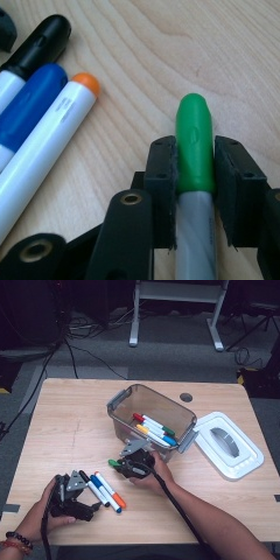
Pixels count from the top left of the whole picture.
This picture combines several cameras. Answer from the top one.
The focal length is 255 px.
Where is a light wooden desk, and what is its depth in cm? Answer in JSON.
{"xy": [277, 70], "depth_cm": 14.1}
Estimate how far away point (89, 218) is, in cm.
10.3
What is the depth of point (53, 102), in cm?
11.5
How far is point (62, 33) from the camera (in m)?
0.137
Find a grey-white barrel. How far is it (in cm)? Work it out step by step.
Pixel: (195, 236)
Edge pixels: (176, 236), (213, 235)
Size in the image = √((213 − 176)² + (236 − 235)²) = 37 px
Actual size ≈ 1.1 cm
Depth = focal length × actual size / size in the image = 255 × 1.1 / 37 = 7.6 cm
